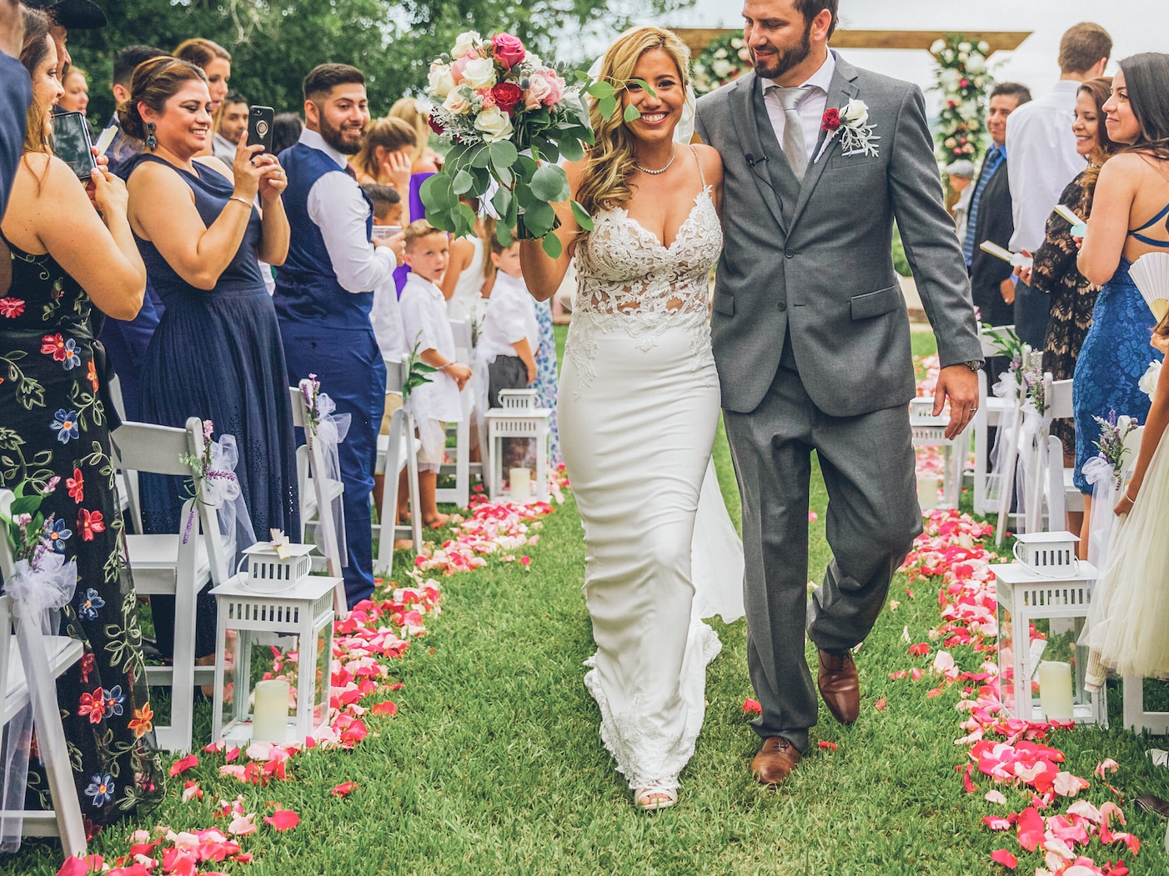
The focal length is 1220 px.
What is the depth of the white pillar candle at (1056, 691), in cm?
413.7
